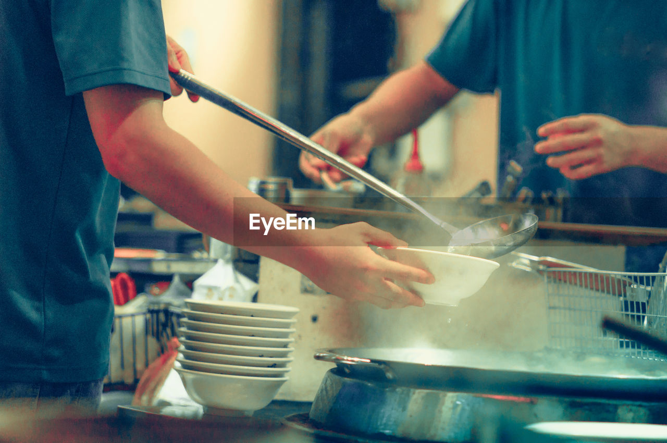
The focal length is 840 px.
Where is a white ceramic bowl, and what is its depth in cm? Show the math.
Position in the image: (445, 273)
Endpoints: (378, 250), (485, 282)
Apparent size = sqrt((485 - 378)^2 + (282 - 250)^2) = 112 px
Actual size: about 13.0 cm
Distance = focal length * actual size / apparent size = 840 * 13.0 / 112 = 97.5 cm
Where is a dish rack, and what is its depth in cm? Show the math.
Position in the image: (138, 343)
Endpoints: (105, 388), (166, 306)
Apparent size = sqrt((166 - 105)^2 + (388 - 306)^2) = 102 px
Actual size: about 19.5 cm
Distance = focal length * actual size / apparent size = 840 * 19.5 / 102 = 160.6 cm
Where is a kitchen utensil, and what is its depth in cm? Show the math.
Position in the image: (348, 168)
Endpoints: (172, 75), (514, 248)
Apparent size = sqrt((514 - 172)^2 + (248 - 75)^2) = 383 px
Actual size: about 52.5 cm
Distance = focal length * actual size / apparent size = 840 * 52.5 / 383 = 115.1 cm
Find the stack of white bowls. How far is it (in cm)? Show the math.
Position in the image: (234, 354)
Endpoints: (186, 388), (297, 308)
Apparent size = sqrt((297 - 186)^2 + (388 - 308)^2) = 137 px
Actual size: about 18.2 cm
Distance = focal length * actual size / apparent size = 840 * 18.2 / 137 = 111.6 cm
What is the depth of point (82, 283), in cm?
106.2
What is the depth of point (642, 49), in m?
1.939
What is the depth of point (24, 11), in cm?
102.0
